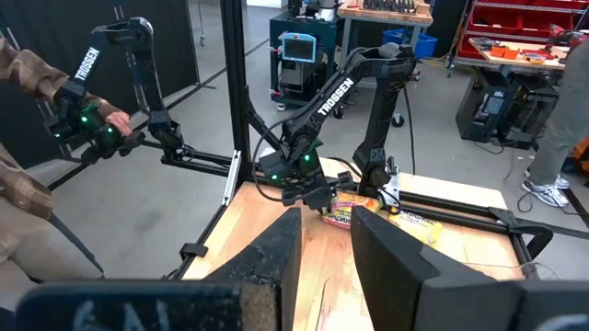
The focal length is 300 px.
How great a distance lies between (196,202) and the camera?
1.905m

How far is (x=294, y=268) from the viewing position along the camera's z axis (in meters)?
0.081

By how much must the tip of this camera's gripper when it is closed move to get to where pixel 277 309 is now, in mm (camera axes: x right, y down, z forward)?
(-14, 9, -52)

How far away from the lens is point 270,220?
2.509 ft

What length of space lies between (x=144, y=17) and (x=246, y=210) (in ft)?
8.690

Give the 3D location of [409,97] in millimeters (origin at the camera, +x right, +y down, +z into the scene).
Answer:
(1342, -817, 3468)

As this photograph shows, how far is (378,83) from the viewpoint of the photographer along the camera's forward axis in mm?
641

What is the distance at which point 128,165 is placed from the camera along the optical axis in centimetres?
217.7

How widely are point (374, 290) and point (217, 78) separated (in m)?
3.893

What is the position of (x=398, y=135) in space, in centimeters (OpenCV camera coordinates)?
(95.1, -29.7, 275.0)

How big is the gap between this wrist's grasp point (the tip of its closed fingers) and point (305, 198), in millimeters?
588

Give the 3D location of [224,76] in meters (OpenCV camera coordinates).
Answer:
(-0.898, -1.144, 3.731)

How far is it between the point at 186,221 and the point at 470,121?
2.553 m

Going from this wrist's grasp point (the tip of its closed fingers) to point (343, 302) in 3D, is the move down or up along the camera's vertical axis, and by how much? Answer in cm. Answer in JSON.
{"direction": "down", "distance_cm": 25.3}

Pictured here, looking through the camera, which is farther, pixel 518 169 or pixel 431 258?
pixel 518 169

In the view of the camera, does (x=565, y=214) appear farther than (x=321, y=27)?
No

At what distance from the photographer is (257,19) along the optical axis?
5494 mm

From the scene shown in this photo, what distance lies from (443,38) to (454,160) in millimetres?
2532

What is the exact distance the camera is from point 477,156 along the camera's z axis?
8.354ft

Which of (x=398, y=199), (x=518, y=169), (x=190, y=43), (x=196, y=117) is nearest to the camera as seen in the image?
(x=398, y=199)

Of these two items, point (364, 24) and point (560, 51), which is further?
point (364, 24)

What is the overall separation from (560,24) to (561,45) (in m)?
1.292

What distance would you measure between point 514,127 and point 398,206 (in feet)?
8.493

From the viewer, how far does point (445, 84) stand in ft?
12.613

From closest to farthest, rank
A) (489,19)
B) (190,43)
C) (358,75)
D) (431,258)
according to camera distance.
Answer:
1. (431,258)
2. (358,75)
3. (190,43)
4. (489,19)

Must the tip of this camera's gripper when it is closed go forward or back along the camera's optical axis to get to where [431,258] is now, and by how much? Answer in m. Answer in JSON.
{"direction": "back", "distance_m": 0.043}

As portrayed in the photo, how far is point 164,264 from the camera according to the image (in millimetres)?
1535
